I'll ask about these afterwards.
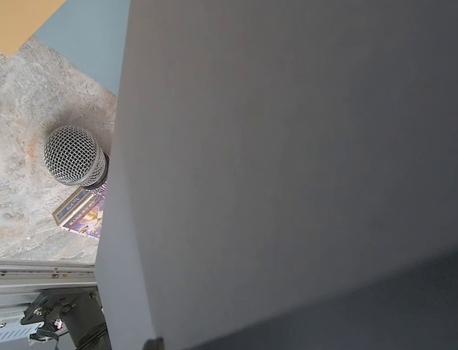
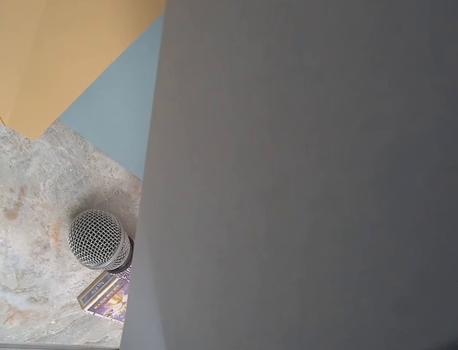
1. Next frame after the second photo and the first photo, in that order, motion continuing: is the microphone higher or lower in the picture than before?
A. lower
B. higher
B. higher
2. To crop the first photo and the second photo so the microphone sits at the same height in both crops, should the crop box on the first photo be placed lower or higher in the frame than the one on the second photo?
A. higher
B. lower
A. higher
